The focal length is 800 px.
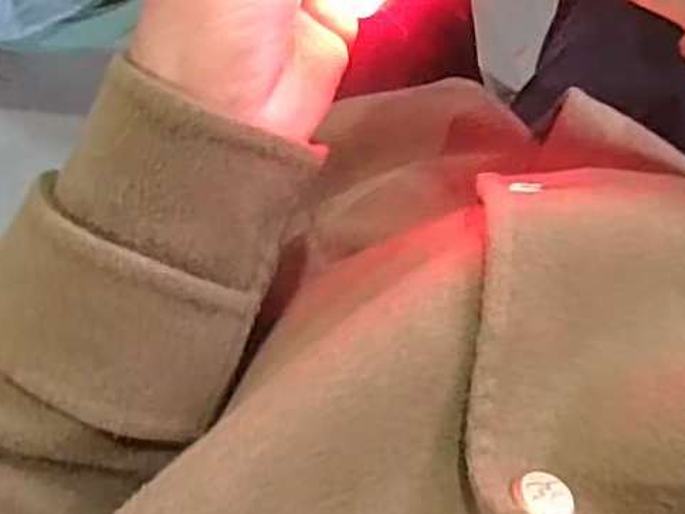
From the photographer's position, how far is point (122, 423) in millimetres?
256

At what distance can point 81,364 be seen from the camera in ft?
0.82

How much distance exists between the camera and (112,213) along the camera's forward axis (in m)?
0.24

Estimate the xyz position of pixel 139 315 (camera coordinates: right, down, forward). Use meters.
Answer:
(-0.060, 0.016, 0.247)

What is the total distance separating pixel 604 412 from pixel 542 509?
3.1 cm

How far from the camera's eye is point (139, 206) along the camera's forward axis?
23.7 centimetres

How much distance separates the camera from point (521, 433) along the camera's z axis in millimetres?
216

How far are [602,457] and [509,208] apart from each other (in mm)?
73

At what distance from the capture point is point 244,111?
238 millimetres

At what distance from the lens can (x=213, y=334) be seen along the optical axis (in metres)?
0.26

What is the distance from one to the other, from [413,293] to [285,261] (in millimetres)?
145

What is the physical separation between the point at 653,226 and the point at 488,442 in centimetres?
8.6

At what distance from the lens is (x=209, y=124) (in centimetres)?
22.8

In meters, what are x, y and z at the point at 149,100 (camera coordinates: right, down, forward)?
(-0.054, -0.045, 0.227)

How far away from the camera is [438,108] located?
0.41 metres

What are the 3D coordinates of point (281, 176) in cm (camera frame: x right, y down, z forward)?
(-1.9, -2.6, 25.3)

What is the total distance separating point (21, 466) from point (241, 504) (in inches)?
4.08
